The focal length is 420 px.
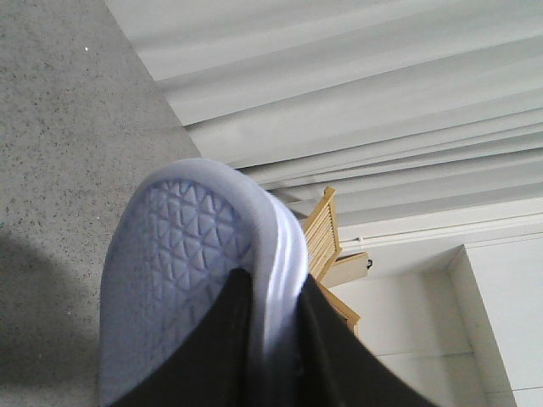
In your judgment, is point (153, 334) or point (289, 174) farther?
point (289, 174)

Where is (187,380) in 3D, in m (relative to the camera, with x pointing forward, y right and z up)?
(0.066, -0.013, -0.031)

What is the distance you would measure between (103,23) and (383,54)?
1.428ft

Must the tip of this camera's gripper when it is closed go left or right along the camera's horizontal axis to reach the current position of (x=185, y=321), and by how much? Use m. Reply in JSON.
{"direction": "left", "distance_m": 0.027}

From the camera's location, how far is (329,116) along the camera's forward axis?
848mm

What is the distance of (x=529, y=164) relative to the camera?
42.81 inches

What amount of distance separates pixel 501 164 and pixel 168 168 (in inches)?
43.71

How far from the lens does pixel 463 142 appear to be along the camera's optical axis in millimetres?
964

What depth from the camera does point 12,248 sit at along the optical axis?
1.087 ft

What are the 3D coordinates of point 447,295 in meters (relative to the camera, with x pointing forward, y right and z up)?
(1.777, 0.740, -0.459)

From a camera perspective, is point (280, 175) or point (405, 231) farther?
point (405, 231)

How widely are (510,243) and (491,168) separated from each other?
0.599 metres

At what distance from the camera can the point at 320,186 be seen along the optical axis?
111.3 cm

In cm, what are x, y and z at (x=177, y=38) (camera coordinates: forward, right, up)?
(63.6, -14.2, 22.4)

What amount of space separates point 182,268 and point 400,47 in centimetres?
66.5

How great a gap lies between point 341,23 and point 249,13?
0.137 m

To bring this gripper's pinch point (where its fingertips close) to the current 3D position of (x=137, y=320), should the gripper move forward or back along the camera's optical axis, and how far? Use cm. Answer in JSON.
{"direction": "forward", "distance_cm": 3.4}

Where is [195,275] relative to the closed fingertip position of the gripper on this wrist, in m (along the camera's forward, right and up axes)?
(0.016, -0.024, 0.005)

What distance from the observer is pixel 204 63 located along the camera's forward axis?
0.668 meters

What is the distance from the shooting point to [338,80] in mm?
734

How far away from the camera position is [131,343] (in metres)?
0.152

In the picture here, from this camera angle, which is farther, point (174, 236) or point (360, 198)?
point (360, 198)

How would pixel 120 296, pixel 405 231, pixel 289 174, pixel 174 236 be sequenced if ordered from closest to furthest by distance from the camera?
pixel 174 236, pixel 120 296, pixel 289 174, pixel 405 231

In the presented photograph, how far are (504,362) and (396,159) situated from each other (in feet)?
2.874

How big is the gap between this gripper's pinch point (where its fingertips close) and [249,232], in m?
0.021

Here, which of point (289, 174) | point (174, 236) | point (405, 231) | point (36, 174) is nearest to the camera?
point (174, 236)

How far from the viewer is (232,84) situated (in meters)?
0.741
